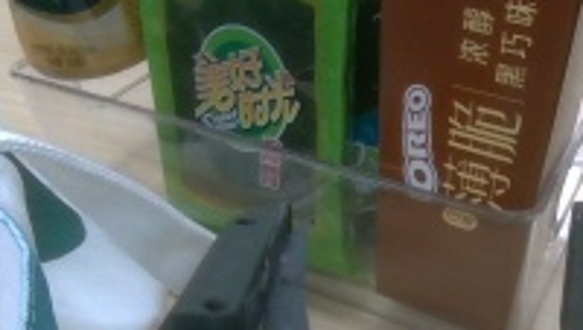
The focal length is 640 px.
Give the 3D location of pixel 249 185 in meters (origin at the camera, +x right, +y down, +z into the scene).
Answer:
(-0.016, 0.009, 0.260)

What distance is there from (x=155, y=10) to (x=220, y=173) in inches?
2.94

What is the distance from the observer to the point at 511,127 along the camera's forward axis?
6.98 inches

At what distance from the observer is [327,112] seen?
241mm

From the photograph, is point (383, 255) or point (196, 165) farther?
point (196, 165)

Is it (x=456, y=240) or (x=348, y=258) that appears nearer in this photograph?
(x=456, y=240)

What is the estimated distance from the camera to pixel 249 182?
0.258 meters

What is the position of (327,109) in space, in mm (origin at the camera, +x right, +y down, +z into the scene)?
(14, -20, 240)

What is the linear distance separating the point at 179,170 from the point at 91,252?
0.160ft

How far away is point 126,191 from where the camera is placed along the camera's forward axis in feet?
0.563

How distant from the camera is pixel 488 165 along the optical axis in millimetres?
189

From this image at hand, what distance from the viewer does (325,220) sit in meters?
0.244

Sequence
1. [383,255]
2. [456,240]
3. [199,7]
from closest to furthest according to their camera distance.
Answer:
[456,240] → [383,255] → [199,7]

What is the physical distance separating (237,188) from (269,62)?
0.053 m

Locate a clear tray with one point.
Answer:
(581,170)

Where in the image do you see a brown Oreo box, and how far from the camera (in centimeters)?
[485, 77], 17.4 centimeters

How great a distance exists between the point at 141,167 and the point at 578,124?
0.192m

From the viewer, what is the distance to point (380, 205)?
0.221 meters

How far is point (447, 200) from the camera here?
0.660 ft
